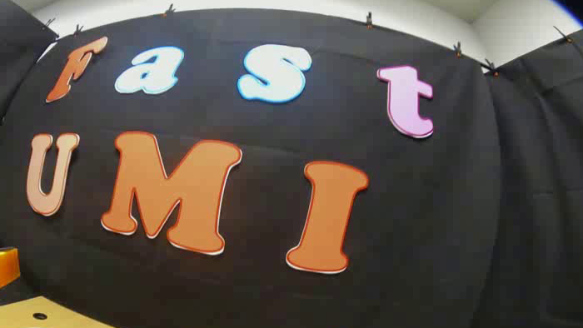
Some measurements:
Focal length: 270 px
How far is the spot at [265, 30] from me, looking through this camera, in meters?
around 0.762 m
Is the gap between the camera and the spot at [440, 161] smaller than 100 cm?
yes
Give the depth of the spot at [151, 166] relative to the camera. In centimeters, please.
around 60.9 cm
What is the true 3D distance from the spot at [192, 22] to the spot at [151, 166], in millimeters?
around 618 mm
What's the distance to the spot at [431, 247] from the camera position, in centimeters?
around 60.4 cm
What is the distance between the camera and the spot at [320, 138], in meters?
around 0.658 m
